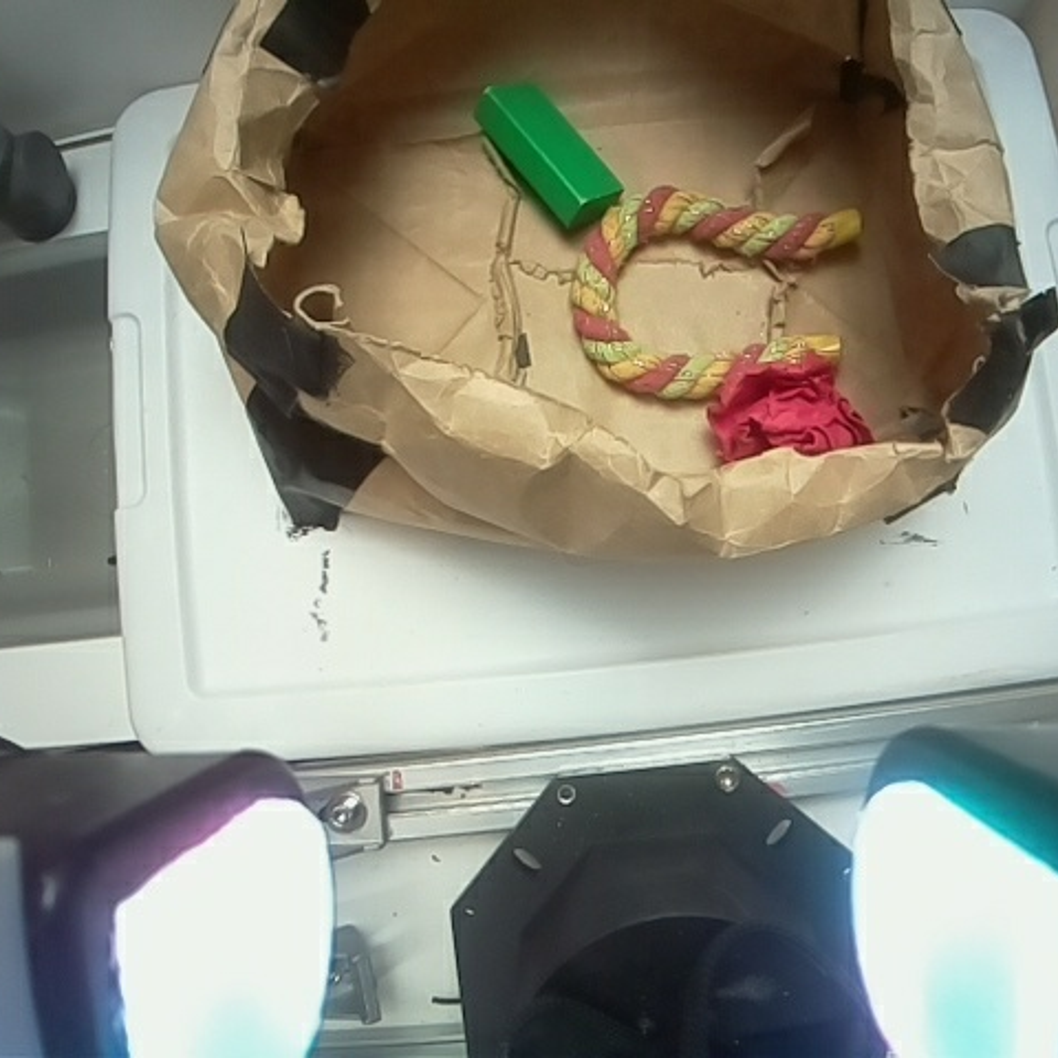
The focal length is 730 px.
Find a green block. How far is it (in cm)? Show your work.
Location: (547, 153)
Opposite edges: (488, 86), (600, 217)
Size in the image = √((600 − 488)² + (217 − 86)²) = 172 px
True size ≈ 6.9 cm
Depth = focal length × true size ÷ size in the image = 730 × 6.9 ÷ 172 = 29.3 cm
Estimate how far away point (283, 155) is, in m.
0.217
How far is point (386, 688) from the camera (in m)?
0.269
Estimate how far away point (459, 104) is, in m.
0.293
